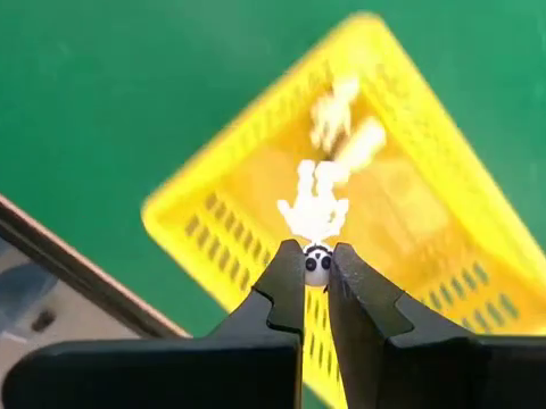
Report the point-to-point distance between the yellow tray at (429, 227) and pixel (217, 258). I need it in cm. Tell me briefly.
Estimated: 11.3 centimeters.
From this vantage point, how far off is the yellow tray at (429, 227), in cm? Tell me briefly.
That's 19.4 centimeters.
Tell me the distance from the viewpoint to pixel (0, 167). I need it in cm. Tell me briefly.
Depth: 20.5 centimeters.
Does the camera see pixel (487, 211) at a greater distance than pixel (18, 178)?
No.
How far away does pixel (507, 327) sit from the point where this was shot, in cm? Tell me briefly.
Roughly 16.3 centimeters.
